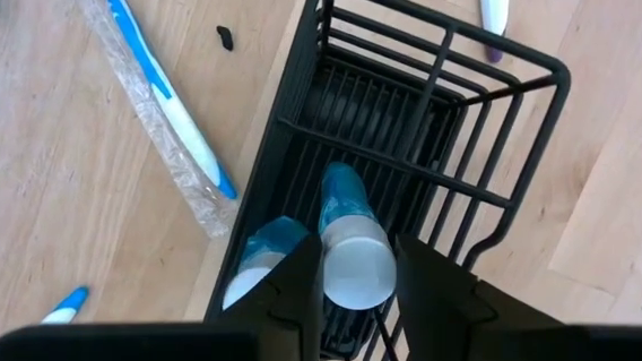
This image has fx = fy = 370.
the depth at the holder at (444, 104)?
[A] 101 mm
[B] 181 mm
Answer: B
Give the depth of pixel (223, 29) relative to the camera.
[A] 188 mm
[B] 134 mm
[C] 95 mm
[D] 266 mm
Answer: A
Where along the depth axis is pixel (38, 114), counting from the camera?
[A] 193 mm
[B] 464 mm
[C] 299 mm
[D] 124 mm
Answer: A
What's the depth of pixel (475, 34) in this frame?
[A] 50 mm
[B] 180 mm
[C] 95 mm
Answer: C
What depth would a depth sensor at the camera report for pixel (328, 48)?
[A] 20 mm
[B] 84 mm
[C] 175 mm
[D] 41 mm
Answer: C
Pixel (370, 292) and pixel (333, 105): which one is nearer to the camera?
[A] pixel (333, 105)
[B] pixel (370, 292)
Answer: B
